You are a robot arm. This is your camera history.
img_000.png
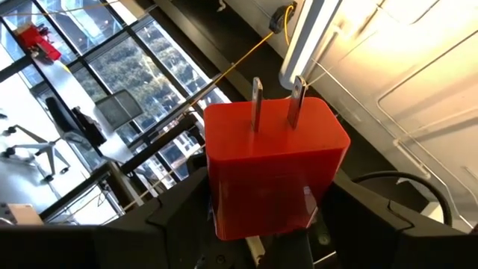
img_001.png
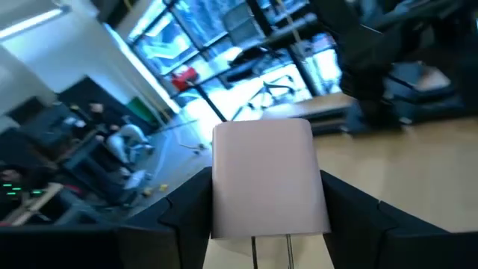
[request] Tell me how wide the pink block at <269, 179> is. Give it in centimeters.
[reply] About 4.0 centimetres, judging by the image.
